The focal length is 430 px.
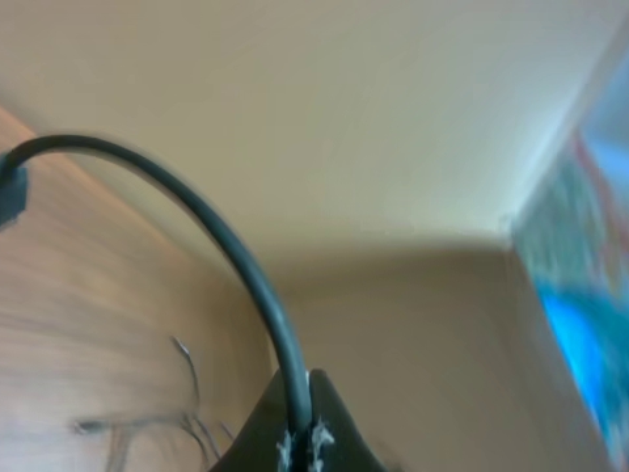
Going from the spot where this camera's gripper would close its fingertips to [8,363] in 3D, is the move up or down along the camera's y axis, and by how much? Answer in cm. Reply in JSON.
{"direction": "down", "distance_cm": 8.1}

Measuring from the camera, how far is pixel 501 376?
1120 mm

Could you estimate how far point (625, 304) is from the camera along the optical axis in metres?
2.484

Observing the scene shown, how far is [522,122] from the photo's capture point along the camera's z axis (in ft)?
2.332

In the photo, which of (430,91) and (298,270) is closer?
(430,91)

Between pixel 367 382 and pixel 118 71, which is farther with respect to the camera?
pixel 367 382

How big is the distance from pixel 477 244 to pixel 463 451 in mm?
551

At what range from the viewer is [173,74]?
18.49 inches

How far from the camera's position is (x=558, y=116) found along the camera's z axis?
71.9 cm

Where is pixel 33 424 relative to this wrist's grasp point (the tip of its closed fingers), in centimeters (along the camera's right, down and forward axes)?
(-25.7, 14.0, 28.8)

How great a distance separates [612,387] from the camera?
7.788 ft

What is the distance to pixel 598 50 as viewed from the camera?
23.26 inches

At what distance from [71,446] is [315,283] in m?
0.862

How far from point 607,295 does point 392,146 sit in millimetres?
2482

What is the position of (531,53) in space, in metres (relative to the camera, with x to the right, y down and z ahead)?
(0.288, -0.243, 0.566)

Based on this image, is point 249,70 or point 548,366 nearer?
point 249,70

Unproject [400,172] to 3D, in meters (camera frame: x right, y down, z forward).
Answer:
(0.156, -0.115, 0.777)

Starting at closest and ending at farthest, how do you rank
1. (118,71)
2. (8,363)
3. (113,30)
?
(8,363)
(113,30)
(118,71)

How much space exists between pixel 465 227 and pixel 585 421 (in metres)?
0.558

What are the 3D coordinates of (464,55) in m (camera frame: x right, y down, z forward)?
(0.191, -0.230, 0.544)

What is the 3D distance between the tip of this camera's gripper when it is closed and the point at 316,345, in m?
1.172

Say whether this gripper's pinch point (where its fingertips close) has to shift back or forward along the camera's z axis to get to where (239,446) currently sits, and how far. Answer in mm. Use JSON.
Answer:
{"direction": "back", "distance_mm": 35}

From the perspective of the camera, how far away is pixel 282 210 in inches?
31.87

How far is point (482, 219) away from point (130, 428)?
0.897 m

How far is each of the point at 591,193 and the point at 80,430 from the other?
3.102 metres

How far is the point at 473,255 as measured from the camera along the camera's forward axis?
1254 mm

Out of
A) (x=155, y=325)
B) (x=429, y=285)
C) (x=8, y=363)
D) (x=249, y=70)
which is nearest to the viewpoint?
(x=8, y=363)
